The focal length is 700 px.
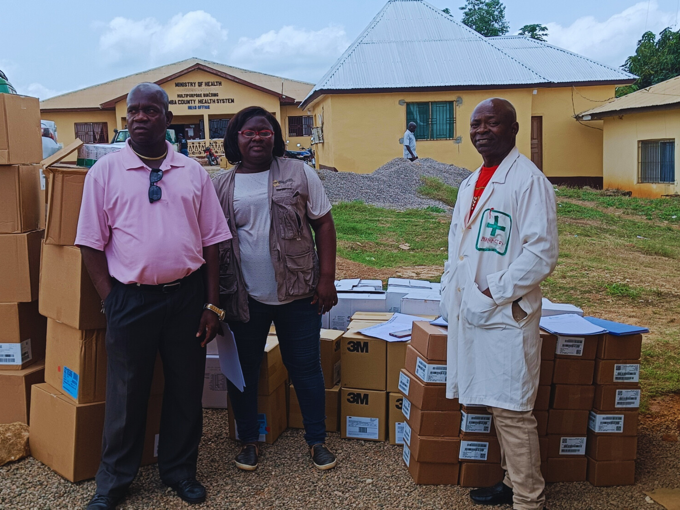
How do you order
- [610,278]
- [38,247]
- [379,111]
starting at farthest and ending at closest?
1. [379,111]
2. [610,278]
3. [38,247]

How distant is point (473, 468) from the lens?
11.4 ft

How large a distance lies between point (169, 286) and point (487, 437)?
5.58 ft

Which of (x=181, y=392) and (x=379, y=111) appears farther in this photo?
(x=379, y=111)

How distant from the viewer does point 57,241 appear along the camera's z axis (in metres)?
3.47

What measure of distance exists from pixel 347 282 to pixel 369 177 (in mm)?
13120

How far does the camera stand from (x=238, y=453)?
153 inches

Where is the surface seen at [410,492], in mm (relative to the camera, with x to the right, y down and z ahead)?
(349, 1177, 3457)

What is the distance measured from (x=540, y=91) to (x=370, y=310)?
19.6 m

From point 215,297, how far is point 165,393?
21.8 inches

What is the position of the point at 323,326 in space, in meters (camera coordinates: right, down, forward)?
(-0.12, 0.50, 4.93)

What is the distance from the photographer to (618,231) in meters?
12.7

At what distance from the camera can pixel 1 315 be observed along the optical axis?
154 inches

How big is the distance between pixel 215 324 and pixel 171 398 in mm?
445

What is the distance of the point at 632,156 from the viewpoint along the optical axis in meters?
19.3

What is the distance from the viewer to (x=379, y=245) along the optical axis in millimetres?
10803

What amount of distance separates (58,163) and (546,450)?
9.51 feet

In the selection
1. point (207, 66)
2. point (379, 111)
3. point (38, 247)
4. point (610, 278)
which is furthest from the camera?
point (207, 66)

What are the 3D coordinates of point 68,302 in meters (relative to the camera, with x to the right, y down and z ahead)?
(-1.34, 0.24, 3.47)

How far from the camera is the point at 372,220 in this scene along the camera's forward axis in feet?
42.7

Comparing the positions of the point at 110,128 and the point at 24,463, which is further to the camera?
the point at 110,128

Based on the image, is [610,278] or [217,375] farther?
[610,278]

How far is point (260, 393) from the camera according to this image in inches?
157
